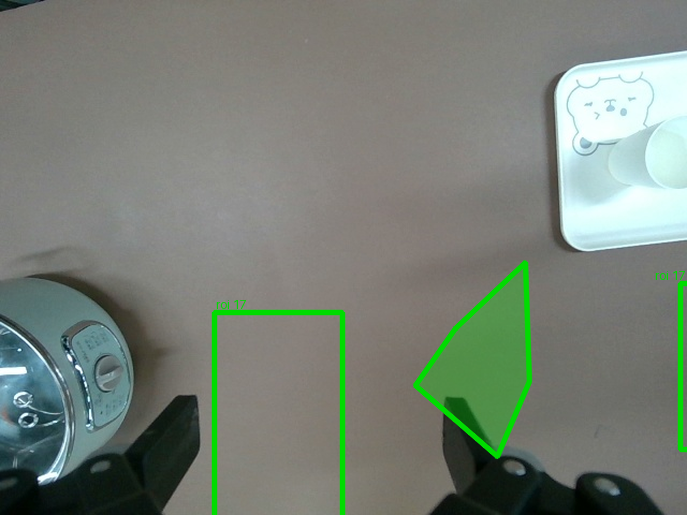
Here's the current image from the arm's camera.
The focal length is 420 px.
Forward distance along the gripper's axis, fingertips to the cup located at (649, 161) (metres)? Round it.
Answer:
About 0.27m
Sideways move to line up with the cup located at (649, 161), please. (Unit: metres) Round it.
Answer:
Right by 0.32m
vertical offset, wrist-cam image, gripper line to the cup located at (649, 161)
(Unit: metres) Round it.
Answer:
Up by 0.14m
